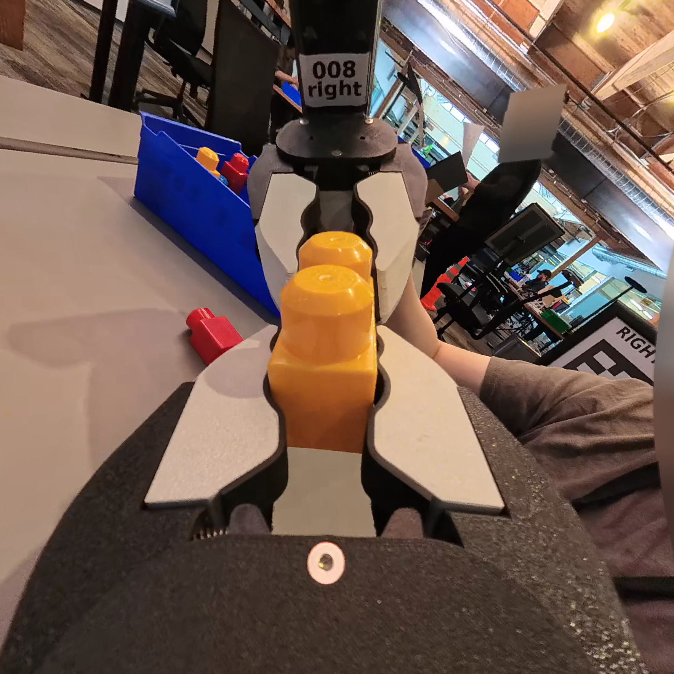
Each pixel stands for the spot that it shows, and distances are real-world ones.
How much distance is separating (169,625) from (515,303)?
277.4 cm

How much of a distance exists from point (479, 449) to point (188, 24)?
362.2 cm

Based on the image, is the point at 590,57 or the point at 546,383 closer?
the point at 546,383

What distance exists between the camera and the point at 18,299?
0.231 m

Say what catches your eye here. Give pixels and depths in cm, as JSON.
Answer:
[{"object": "grey table", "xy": [63, 298], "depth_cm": 25.4}, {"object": "blue bin", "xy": [193, 215], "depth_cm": 40.0}, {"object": "single-stud red block", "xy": [211, 332], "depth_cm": 28.8}, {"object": "two-stud orange block", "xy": [322, 362], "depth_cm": 8.7}]

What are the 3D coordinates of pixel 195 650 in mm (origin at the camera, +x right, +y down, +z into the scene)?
(-19, 41, 38)

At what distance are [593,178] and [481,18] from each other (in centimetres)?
287.4

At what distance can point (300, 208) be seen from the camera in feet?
0.521

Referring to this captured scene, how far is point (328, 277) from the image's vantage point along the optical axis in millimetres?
86

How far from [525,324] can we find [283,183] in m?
5.347

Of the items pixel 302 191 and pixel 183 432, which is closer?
pixel 183 432

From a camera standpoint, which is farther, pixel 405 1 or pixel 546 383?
pixel 405 1

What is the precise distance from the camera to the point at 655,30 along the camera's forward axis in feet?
11.542

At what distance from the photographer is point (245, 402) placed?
0.278 ft

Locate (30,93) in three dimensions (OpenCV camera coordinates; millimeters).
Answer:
(-441, -349, 443)

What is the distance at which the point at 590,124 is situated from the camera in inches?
180.27

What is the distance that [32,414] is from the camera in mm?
188

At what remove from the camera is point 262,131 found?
1489mm
